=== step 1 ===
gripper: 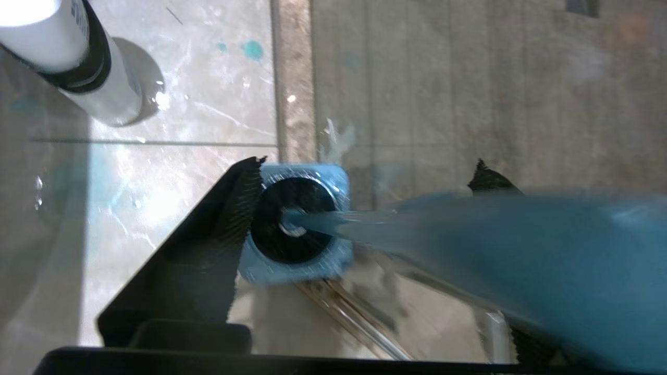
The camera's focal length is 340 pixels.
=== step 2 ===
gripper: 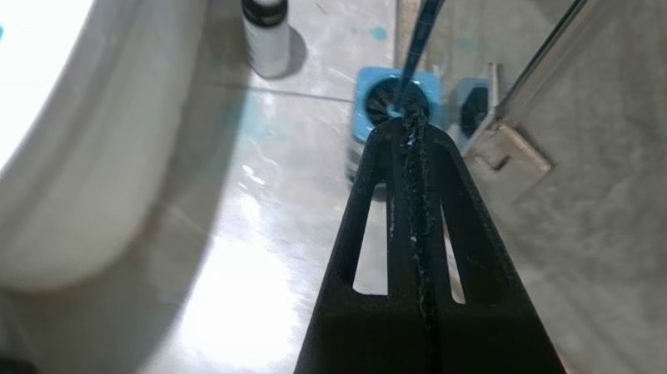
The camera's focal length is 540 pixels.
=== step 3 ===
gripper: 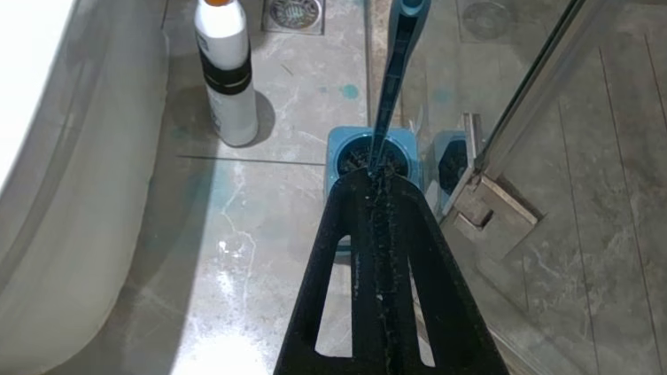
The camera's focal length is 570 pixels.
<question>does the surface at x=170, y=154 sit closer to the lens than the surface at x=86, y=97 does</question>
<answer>No</answer>
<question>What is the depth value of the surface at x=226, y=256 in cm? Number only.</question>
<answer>74.2</answer>
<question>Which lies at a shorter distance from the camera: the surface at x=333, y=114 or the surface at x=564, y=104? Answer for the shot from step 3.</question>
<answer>surface at x=564, y=104</answer>
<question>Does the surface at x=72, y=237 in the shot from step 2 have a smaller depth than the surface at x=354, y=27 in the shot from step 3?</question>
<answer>Yes</answer>
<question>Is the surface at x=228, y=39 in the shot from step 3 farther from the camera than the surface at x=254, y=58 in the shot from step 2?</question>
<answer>No</answer>
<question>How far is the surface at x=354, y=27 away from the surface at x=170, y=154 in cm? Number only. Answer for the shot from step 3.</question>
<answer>36.7</answer>
